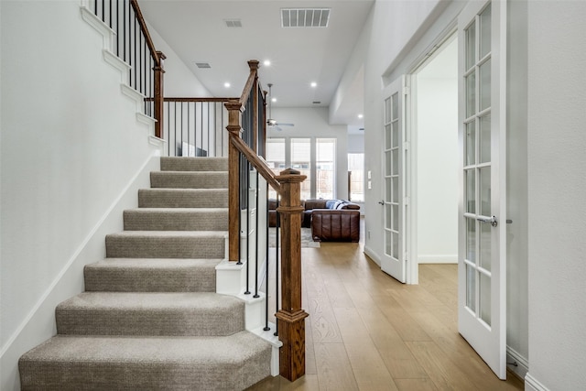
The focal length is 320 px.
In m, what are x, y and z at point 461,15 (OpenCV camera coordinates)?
(1.20, -1.29, 2.31)

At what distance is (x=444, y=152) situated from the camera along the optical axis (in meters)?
4.61

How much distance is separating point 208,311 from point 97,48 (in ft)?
7.33

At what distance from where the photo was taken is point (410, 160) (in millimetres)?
3484

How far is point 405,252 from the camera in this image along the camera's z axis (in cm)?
348

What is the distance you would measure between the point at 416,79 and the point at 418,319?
8.09 feet

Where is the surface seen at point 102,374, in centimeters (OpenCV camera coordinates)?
(-99, 93, 167)

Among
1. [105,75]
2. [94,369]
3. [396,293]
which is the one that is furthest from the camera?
[396,293]

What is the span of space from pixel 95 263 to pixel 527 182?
9.23 ft

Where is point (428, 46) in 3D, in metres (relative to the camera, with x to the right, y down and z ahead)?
(1.26, -1.38, 2.98)

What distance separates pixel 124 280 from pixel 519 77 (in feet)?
9.22

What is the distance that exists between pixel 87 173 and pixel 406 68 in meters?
3.25

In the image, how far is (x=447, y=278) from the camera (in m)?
3.76

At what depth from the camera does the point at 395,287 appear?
3.38 m

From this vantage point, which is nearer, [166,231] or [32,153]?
[32,153]

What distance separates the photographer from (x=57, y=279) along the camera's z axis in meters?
2.01

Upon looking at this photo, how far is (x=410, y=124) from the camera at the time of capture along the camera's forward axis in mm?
3496

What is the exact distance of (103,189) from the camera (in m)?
2.61

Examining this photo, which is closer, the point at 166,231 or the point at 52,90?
the point at 52,90

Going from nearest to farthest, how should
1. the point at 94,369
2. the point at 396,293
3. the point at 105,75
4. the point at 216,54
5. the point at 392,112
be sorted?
the point at 94,369, the point at 105,75, the point at 396,293, the point at 392,112, the point at 216,54

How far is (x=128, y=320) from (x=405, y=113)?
3.17 metres

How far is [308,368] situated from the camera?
1.88 m

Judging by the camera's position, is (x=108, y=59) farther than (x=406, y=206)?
No
